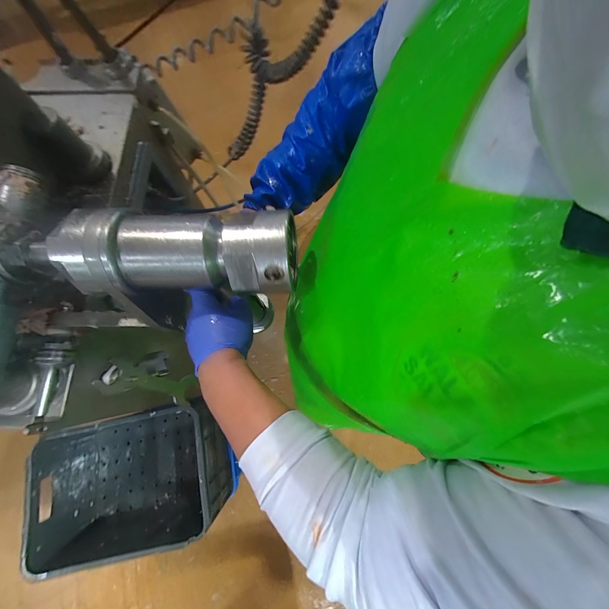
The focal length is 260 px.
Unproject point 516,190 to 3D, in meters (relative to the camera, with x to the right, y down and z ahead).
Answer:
(0.106, -0.057, 0.129)

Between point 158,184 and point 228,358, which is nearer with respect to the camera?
point 228,358

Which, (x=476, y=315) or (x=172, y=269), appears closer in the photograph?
(x=476, y=315)

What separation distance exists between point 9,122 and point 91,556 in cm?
105.5

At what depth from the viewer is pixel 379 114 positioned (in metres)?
0.225

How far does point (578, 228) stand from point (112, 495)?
1388 millimetres

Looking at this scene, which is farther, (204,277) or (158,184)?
(158,184)

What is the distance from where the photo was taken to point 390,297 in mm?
194

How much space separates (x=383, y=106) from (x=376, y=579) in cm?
35.2

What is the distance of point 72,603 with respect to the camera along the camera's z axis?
1110 mm

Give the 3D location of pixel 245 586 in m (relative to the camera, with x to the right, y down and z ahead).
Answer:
(-0.241, 1.153, 1.059)

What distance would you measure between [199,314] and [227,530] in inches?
49.58

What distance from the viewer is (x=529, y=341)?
116mm

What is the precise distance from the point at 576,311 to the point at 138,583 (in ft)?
5.692

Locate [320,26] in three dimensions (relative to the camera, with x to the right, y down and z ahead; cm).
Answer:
(5.1, -88.8, 82.5)

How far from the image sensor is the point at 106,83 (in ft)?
2.190

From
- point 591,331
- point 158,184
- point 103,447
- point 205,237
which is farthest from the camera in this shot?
point 103,447

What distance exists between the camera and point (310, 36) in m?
0.824

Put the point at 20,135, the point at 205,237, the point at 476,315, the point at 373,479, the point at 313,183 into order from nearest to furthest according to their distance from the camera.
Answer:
1. the point at 476,315
2. the point at 373,479
3. the point at 205,237
4. the point at 313,183
5. the point at 20,135

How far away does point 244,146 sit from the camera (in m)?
1.009

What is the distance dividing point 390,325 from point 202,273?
0.195m

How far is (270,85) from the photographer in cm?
91.1

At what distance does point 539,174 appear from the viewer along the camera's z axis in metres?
0.122
